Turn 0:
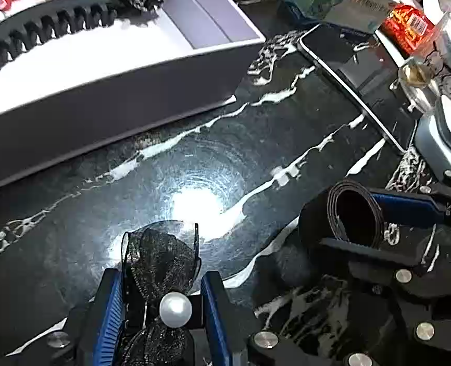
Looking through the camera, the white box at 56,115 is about 13 centimeters away.
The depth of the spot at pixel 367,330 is 19 centimeters.
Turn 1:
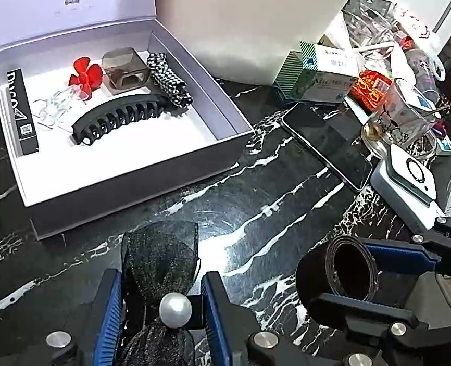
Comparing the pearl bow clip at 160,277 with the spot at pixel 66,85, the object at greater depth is the spot at pixel 66,85.
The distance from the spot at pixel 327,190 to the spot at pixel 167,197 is 20 centimeters.
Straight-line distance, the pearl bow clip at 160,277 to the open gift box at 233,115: 25 centimeters.
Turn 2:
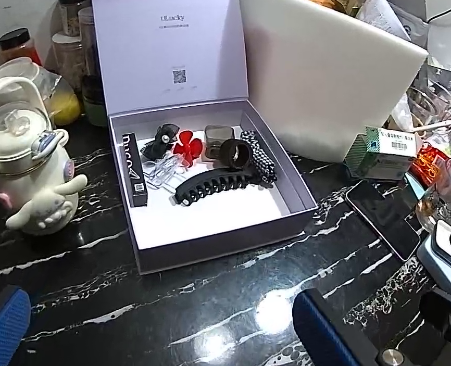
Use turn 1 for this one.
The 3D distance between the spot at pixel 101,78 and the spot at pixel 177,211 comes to 18 centimeters.
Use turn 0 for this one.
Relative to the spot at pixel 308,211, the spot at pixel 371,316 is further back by 3 centimeters.
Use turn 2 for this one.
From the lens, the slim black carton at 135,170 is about 41 centimeters away.
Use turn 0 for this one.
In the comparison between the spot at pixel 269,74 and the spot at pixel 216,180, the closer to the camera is the spot at pixel 216,180.
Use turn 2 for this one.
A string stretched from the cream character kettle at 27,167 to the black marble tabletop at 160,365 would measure 24 centimeters.
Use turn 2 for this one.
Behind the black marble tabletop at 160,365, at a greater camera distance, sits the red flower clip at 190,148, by 17 centimeters.
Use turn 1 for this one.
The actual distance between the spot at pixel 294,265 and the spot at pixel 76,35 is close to 37 centimeters.
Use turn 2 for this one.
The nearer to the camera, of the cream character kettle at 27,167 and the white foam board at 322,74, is the cream character kettle.
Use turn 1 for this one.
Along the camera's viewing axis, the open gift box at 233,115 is 33 centimeters out.
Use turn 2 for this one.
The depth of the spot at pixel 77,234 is 37 centimeters.
